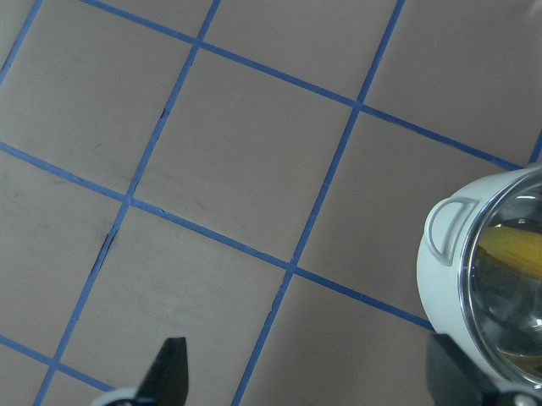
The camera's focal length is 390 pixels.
Prompt: How far back from the lens is pixel column 487, row 385, in cm?
Response: 11.1 centimeters

Prompt: What depth would a depth sensor at the camera report for pixel column 326, row 331, in cm?
Response: 51.1 centimeters

Prompt: If I'm looking through this camera, how far away is pixel column 153, row 182, in cm?
Response: 53.4 centimeters

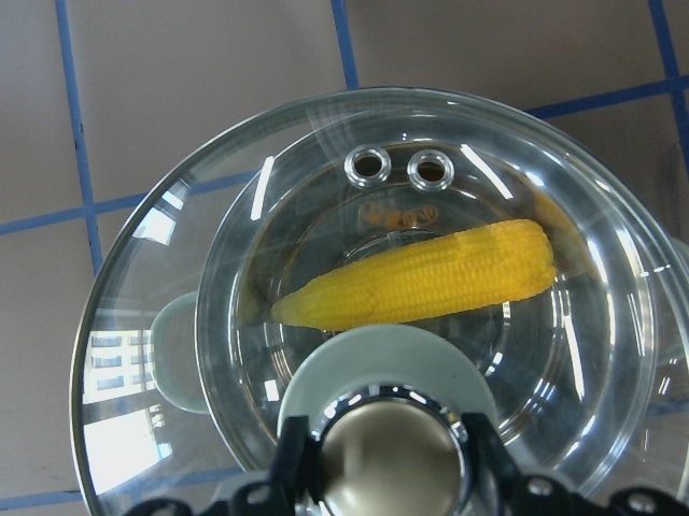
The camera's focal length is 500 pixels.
Prompt: How far back from the lens is pixel column 354, row 22, in cm?
Response: 40.9 centimeters

Prompt: What depth would a depth sensor at the camera report for pixel column 74, row 286, in cm?
Response: 43.1 centimeters

Prompt: If I'm looking through this camera, how far away is pixel column 393, row 448, in cm?
Response: 13.8 centimeters

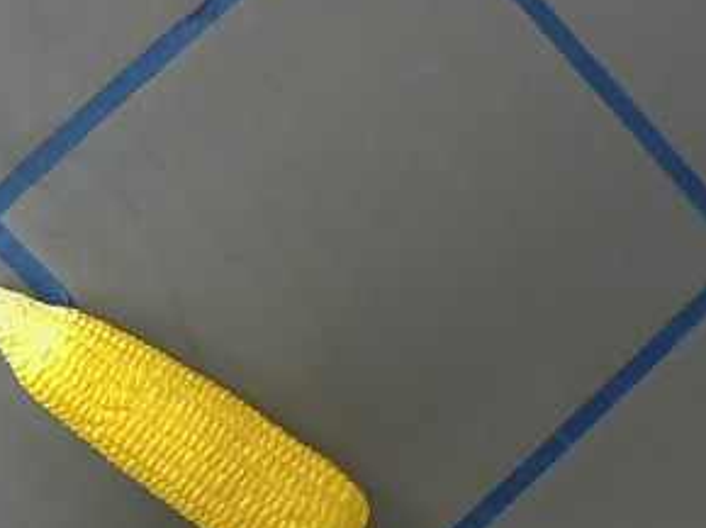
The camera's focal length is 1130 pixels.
Prompt: How far back from the lens is pixel column 288, row 15, in cm?
Response: 48.2 centimeters

Prompt: What depth would a depth sensor at the camera report for pixel column 646, row 473, in cm?
Response: 52.0 centimeters

Prompt: If I'm looking through this camera, how far away is pixel column 475, row 120, in cm?
Response: 49.9 centimeters

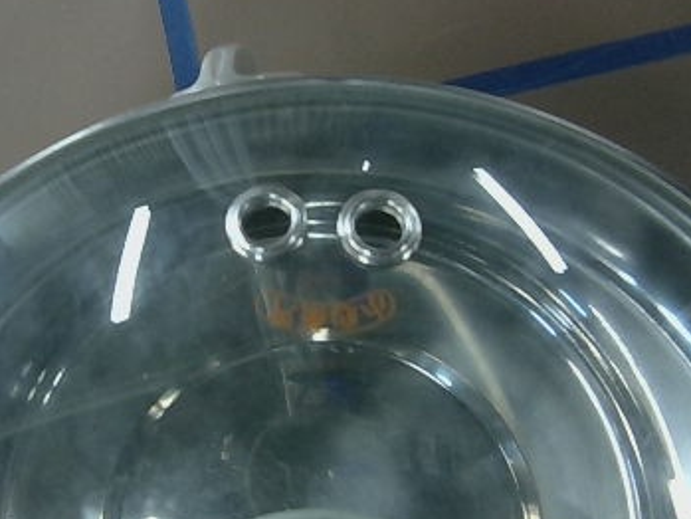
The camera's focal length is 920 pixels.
Prompt: How far back from the lens is pixel column 90, row 212, in cm?
Response: 20.4 centimeters

Prompt: What depth would a depth sensor at the camera report for pixel column 383, row 409, in cm?
Response: 26.6 centimeters

Prompt: If I'm looking through this camera, how far away is pixel column 143, row 44, in cm?
Response: 33.1 centimeters

